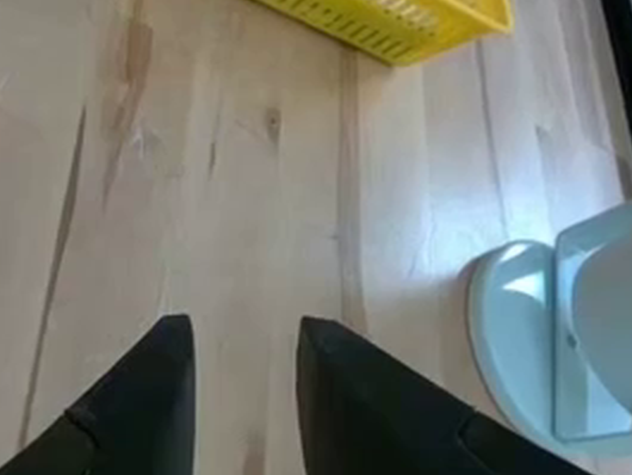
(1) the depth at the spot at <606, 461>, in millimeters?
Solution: 390 millimeters
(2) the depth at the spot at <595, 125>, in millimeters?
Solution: 514 millimeters
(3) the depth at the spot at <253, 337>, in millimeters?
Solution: 287 millimeters
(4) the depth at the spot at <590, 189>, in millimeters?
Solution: 481 millimeters
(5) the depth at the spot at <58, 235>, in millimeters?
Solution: 252 millimeters
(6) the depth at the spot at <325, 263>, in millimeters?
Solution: 324 millimeters
